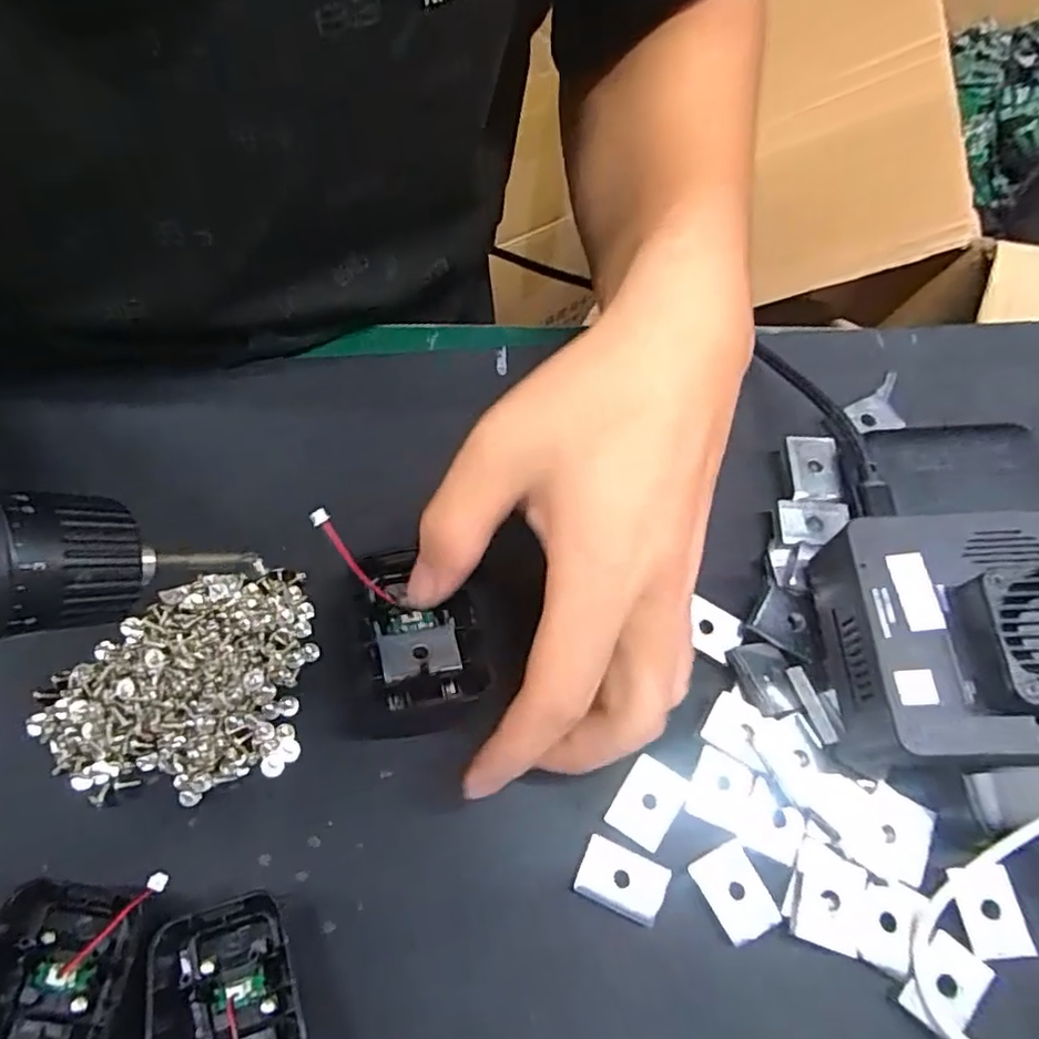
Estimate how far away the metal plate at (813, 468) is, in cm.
27.3
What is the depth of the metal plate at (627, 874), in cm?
22.4
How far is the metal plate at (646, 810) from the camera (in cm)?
23.2
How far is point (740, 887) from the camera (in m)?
0.220
